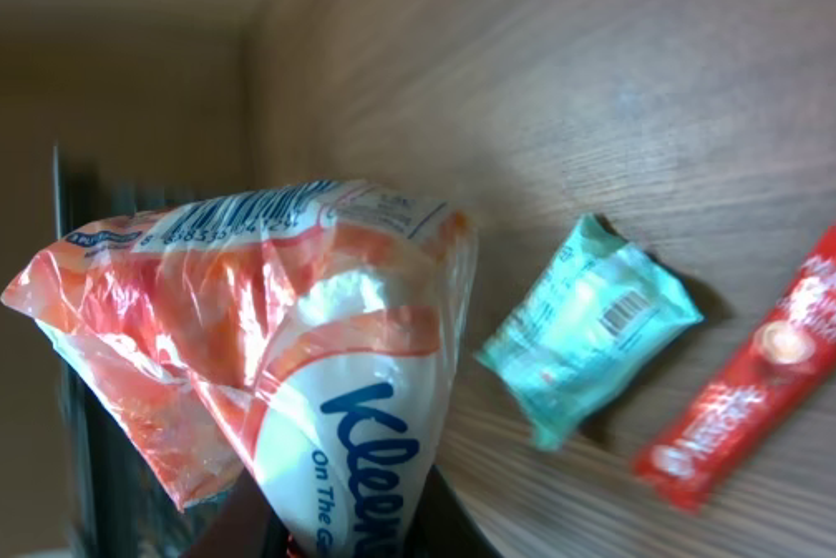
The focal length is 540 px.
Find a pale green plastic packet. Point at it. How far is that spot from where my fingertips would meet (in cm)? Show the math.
Where the fingertips would meet: pixel (344, 455), depth ≈ 9.5 cm
Pale green plastic packet: pixel (606, 309), depth ≈ 27.5 cm
Forward = object depth − fingertip depth = 27.5 − 9.5 = 18.0 cm
Right of the fingertips ≈ 13.4 cm
Down from the fingertips ≈ -0.8 cm
Total distance = √(forward² + right² + down²) = √(18.0² + 13.4² + (-0.8)²) = 22.5 cm
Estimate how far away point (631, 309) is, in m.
0.27
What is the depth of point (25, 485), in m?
0.73
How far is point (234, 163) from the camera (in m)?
0.87
